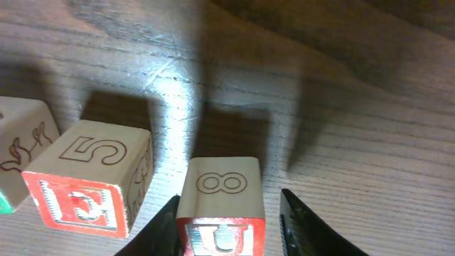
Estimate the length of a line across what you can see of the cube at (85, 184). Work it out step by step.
Physical size ≈ 4.0 cm
Edges: (78, 231), (95, 122)
Size in the image = √((95 - 78)² + (231 - 122)²) = 110 px
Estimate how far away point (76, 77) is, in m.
0.083
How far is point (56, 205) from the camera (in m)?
0.076
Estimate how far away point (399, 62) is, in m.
0.075
